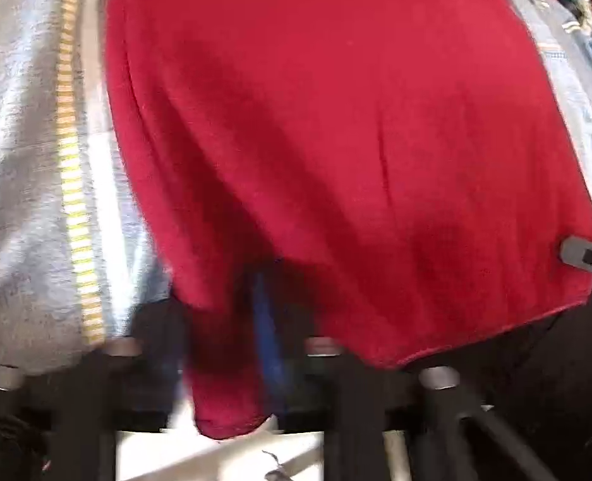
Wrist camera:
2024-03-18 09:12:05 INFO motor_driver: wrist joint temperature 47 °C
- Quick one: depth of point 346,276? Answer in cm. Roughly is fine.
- About 15 centimeters
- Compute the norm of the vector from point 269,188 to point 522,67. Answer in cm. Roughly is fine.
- About 26 centimeters
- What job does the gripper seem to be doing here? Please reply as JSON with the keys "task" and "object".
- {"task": "handling cloth", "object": "red fabric item"}
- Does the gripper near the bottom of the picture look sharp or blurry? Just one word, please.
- Blurry
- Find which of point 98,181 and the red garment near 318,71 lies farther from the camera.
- The red garment near 318,71
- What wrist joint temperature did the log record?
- It recorded 47 °C.
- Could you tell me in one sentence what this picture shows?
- A piece of red fabric lies over a grey-blue patterned cloth with yellow and white stripes, with dark gripper parts reaching in from the bottom edge.
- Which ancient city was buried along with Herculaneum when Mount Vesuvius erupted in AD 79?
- Pompeii was buried in that eruption.
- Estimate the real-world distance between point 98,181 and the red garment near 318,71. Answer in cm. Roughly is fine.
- About 10 centimeters
